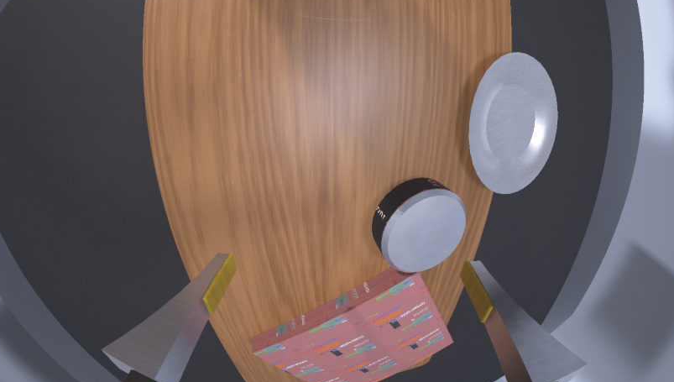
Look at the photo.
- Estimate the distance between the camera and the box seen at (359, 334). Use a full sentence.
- The distance from the camera to the box seen at (359, 334) comes out to 255 millimeters.
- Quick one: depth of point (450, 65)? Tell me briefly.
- The depth of point (450, 65) is 182 millimeters.
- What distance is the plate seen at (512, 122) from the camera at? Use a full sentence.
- The camera is separated from the plate seen at (512, 122) by 211 millimeters.
